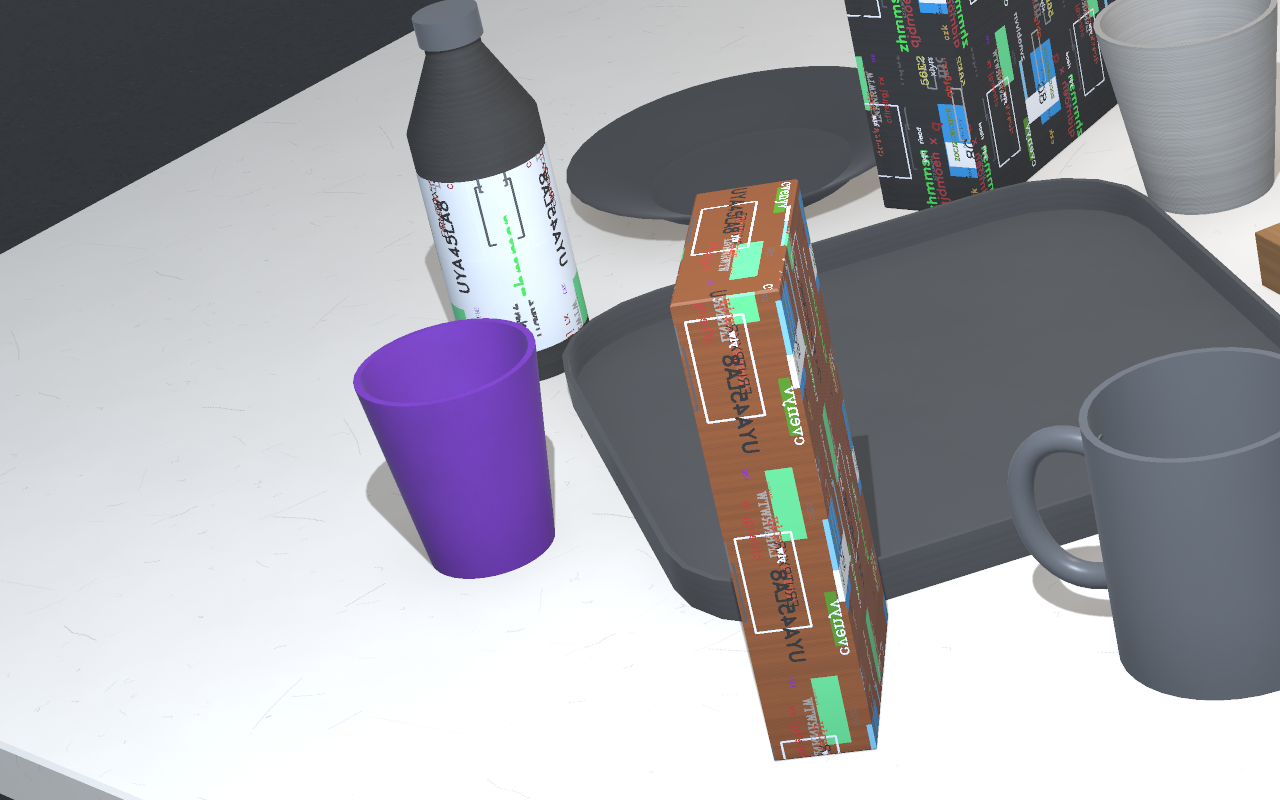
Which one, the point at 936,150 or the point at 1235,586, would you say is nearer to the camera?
the point at 1235,586

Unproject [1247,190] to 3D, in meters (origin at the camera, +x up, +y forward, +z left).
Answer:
(0.097, 1.527, -0.281)

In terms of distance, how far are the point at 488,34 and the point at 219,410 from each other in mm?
469

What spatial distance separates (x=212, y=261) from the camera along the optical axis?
173.9cm

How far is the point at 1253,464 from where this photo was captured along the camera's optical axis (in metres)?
1.13

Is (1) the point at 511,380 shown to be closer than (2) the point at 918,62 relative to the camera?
Yes

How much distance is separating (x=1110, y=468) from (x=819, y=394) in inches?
4.14

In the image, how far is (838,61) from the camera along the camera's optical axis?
5.923 feet

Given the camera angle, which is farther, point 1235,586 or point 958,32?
point 958,32

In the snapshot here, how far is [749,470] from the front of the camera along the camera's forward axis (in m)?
1.14

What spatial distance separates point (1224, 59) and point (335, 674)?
495 millimetres

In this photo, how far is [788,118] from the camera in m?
1.73

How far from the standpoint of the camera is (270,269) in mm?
1712

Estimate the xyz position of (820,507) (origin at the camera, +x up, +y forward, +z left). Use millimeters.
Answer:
(-37, 1144, -62)

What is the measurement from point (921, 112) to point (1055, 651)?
0.42 metres

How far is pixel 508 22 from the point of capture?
6.491 feet

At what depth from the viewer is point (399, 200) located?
176.0 centimetres

